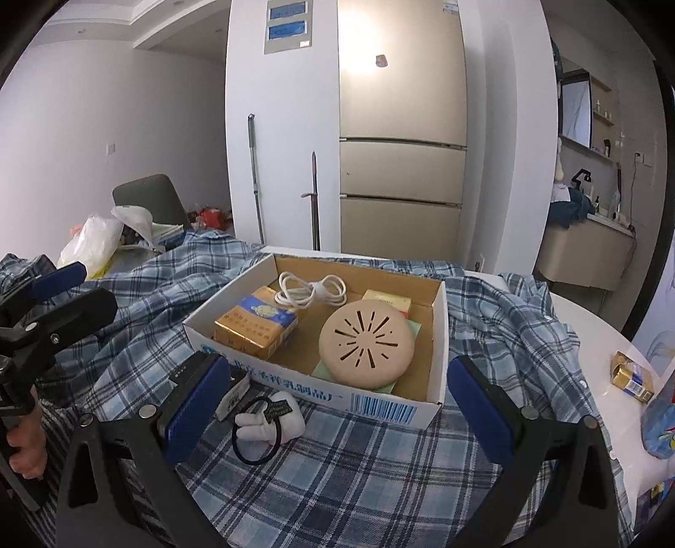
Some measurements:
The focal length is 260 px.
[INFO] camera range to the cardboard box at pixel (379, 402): 171 millimetres
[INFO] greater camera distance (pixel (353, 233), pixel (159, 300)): pixel (353, 233)
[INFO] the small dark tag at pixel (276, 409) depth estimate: 164 millimetres
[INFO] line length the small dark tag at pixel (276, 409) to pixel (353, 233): 1037 millimetres
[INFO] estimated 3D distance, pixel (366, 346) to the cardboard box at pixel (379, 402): 52 millimetres
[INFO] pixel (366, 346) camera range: 211 millimetres
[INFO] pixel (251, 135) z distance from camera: 1476 millimetres
